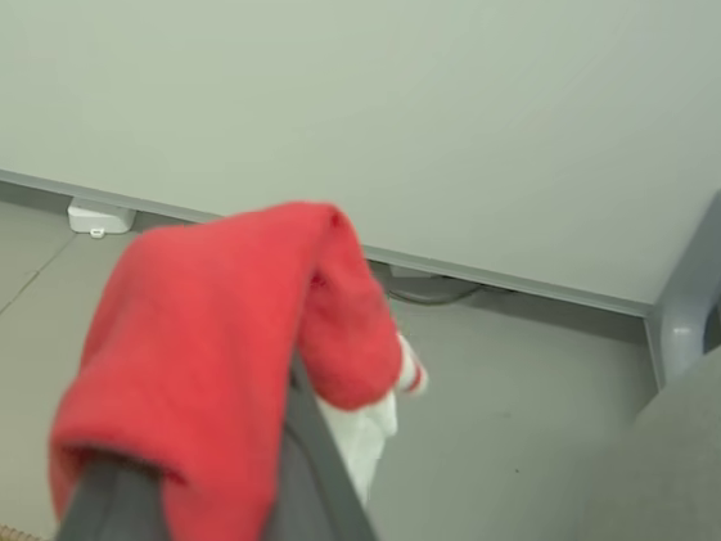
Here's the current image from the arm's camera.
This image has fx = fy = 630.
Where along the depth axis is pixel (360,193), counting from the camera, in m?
Depth: 0.726 m.

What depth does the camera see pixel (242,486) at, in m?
0.065 m from the camera.

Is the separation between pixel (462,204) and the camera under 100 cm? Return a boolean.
True

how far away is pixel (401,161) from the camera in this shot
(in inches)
27.2 in, roughly.

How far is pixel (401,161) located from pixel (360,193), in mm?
Just about 63 mm.

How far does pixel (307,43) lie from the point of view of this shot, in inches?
Approximately 24.4 in.

